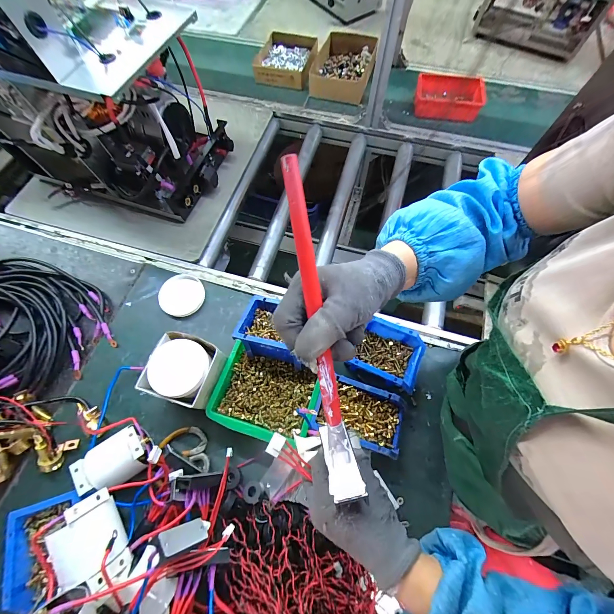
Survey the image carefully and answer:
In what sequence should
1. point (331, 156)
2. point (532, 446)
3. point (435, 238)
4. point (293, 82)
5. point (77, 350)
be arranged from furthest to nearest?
point (331, 156) → point (293, 82) → point (77, 350) → point (435, 238) → point (532, 446)

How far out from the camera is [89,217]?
743 millimetres

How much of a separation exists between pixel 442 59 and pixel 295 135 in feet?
2.015

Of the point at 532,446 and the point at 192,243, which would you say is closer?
the point at 532,446

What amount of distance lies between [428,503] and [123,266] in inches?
32.48

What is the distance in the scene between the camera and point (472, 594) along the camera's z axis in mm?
220

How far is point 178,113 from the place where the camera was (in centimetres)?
68.9

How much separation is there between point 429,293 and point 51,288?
0.778 metres

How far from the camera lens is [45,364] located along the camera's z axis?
1.885 feet

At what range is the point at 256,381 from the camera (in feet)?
1.750

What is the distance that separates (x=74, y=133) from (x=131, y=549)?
0.768m

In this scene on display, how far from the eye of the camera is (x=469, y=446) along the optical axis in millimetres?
382

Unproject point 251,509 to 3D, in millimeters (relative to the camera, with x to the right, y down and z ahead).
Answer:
(-94, 344, 473)

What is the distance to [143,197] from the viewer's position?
68.3 centimetres

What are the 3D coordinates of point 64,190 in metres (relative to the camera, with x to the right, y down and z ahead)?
(-0.643, -0.308, 0.737)

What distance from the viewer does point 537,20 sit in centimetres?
97.8

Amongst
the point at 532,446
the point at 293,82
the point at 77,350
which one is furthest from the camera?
the point at 293,82

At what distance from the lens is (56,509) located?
446 mm

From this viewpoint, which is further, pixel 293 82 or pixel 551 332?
pixel 293 82

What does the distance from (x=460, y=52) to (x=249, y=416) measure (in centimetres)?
139.9

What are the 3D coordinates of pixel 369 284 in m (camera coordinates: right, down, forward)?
(0.052, -0.019, 0.231)

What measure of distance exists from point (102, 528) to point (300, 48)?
1.306m

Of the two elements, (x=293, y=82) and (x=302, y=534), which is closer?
(x=302, y=534)
